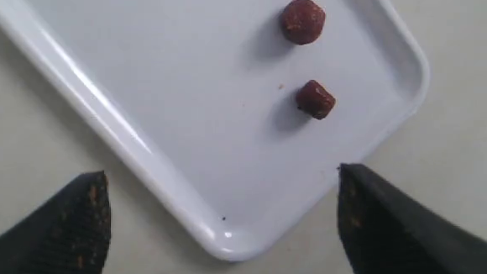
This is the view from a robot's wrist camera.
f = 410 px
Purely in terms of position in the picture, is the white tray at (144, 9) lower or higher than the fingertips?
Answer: higher
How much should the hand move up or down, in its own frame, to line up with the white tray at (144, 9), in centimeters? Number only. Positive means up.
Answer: 3
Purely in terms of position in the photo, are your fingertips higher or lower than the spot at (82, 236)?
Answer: higher
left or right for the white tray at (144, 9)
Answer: left
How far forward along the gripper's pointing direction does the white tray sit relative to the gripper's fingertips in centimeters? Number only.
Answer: 15
